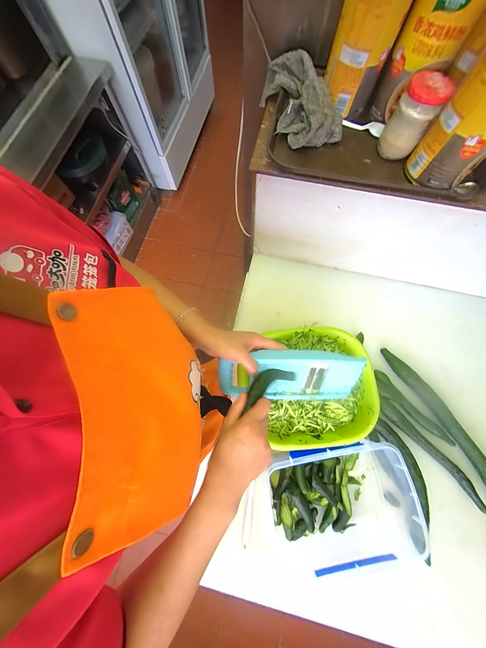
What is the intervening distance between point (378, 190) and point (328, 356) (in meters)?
0.331

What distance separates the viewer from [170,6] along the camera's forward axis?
3.780 ft

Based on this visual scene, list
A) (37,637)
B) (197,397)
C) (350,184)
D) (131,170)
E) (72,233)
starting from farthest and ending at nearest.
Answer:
(131,170), (350,184), (197,397), (72,233), (37,637)

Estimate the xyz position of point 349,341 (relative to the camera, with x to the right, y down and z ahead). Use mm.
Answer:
(268, 45, 534)

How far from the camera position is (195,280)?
1.583 metres

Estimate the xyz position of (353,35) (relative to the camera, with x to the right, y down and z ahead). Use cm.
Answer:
(18.5, -48.4, 35.5)

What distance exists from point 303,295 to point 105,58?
4.532 feet

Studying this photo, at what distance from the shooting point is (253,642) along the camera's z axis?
3.287 feet

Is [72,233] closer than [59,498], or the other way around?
[59,498]

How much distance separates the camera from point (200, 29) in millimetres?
1603

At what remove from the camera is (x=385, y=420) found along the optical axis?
0.550m

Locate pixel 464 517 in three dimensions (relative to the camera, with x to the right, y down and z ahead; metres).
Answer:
(0.526, 0.459, 0.504)

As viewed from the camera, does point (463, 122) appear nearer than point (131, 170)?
Yes

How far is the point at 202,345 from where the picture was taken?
36.7cm

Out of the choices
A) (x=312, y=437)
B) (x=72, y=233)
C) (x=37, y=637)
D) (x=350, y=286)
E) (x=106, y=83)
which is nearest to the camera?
(x=37, y=637)

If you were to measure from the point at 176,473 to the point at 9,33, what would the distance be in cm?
166.6

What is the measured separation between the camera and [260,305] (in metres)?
0.675

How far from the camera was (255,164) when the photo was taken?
42.4 cm

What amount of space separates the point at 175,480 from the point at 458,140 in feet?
1.922

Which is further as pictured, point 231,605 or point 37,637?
point 231,605

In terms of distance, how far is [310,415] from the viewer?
46.8cm

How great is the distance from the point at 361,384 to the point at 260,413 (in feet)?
1.049

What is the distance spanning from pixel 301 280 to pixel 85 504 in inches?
26.86
